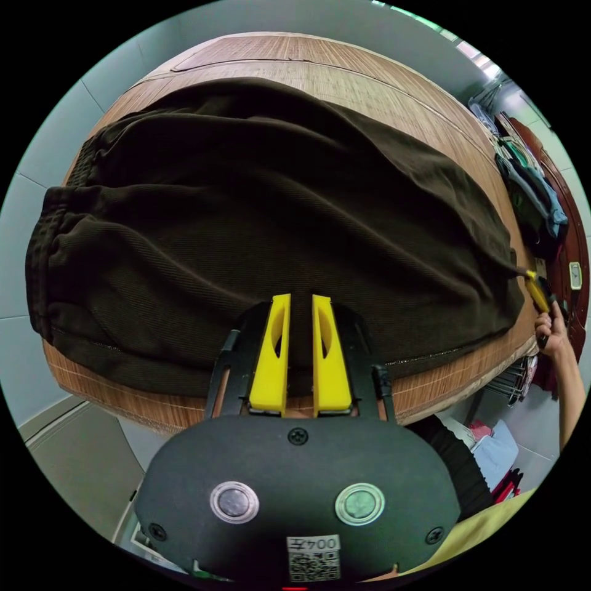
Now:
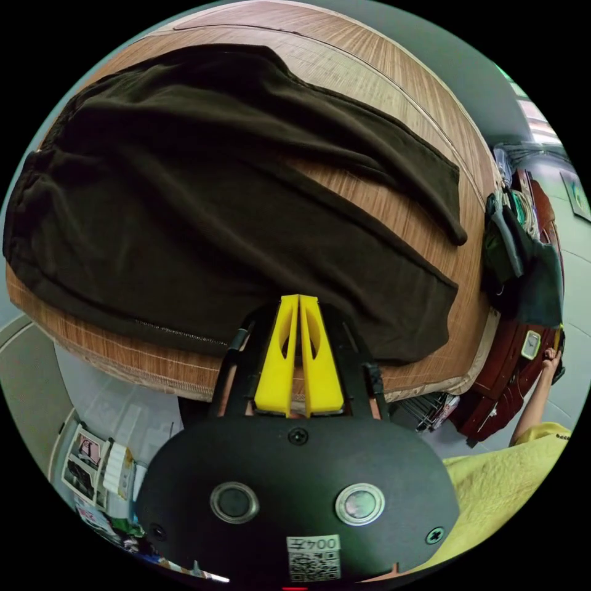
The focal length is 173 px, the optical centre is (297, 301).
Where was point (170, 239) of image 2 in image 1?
[356, 268]
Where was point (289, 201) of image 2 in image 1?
[424, 217]
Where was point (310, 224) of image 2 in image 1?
[441, 233]
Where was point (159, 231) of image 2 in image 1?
[341, 262]
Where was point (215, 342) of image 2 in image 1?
[409, 361]
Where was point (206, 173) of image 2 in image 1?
[362, 199]
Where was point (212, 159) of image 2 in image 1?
[360, 186]
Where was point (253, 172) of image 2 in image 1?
[394, 196]
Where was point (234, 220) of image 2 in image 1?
[401, 241]
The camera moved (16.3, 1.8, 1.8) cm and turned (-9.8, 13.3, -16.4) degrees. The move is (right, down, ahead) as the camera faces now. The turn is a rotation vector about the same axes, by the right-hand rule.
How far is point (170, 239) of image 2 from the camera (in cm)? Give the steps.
Same point in image 1: (356, 268)
Lens distortion: too large to triangulate
Depth by eye ≈ 14.6 cm
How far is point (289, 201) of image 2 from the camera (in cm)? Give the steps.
Same point in image 1: (424, 217)
Lens distortion: too large to triangulate
Depth by eye ≈ 17.8 cm
